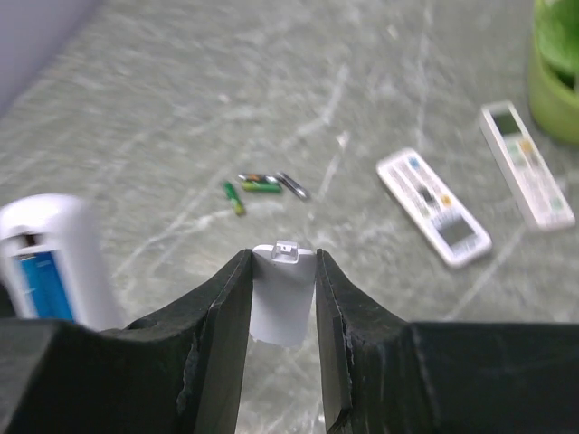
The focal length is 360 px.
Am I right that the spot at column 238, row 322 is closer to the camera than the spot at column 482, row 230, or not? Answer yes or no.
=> Yes
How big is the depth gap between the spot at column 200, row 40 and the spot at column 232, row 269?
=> The spot at column 200, row 40 sits 428 millimetres further back.
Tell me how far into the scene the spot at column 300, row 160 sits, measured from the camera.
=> Approximately 425 millimetres.
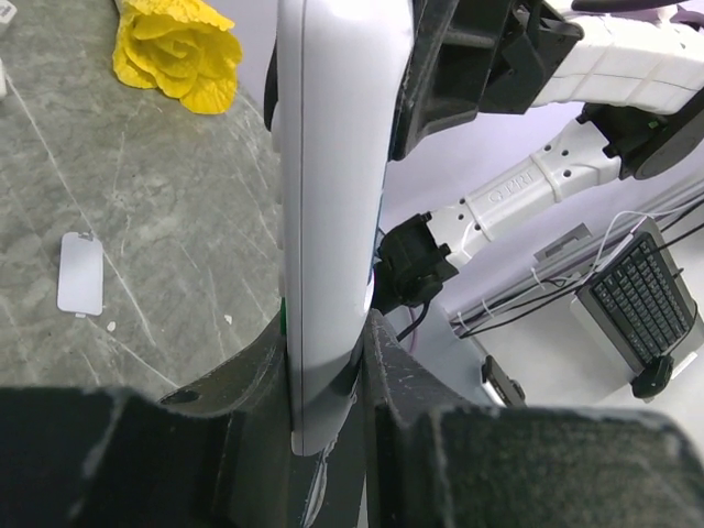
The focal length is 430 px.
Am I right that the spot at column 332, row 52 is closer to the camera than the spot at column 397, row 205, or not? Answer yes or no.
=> Yes
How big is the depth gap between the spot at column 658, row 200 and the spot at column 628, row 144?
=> The spot at column 658, row 200 sits 314 millimetres further back.
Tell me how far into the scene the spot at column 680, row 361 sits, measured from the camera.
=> Approximately 878 millimetres.
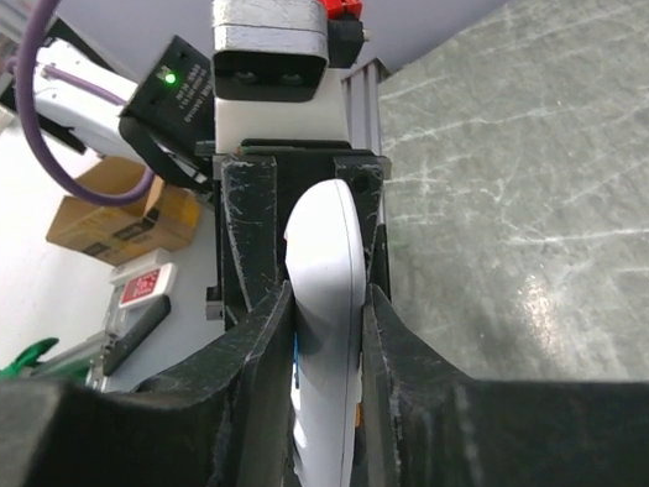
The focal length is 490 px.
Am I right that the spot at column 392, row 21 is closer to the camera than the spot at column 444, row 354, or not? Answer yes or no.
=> No
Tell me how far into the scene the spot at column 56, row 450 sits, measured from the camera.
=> Approximately 36 millimetres.
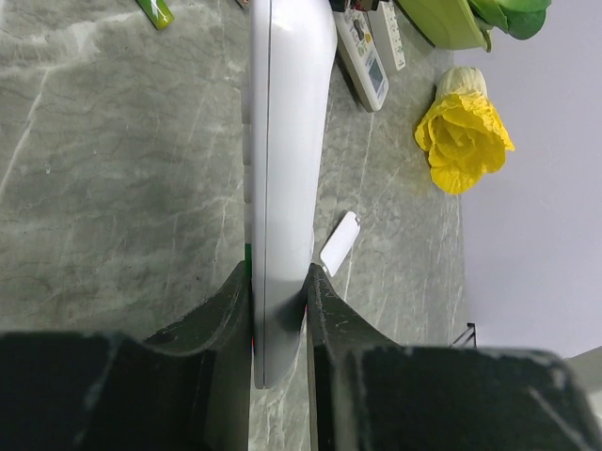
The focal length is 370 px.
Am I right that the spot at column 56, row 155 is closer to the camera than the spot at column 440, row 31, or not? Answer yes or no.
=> Yes
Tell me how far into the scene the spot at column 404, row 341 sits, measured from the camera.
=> Approximately 440 millimetres.
